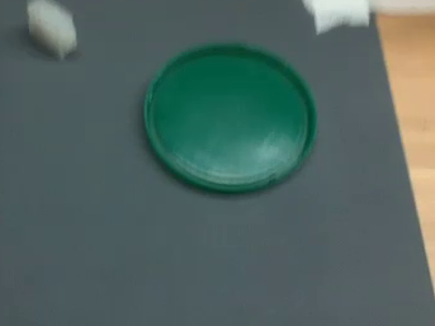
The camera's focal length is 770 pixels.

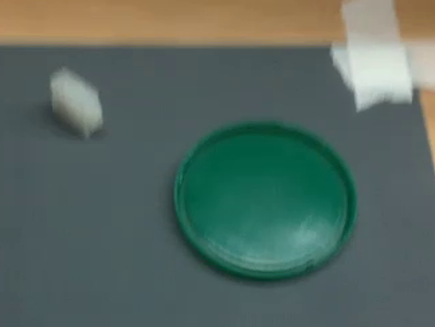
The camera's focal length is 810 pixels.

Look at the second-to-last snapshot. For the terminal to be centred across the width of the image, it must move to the right.
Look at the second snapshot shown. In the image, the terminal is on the left.
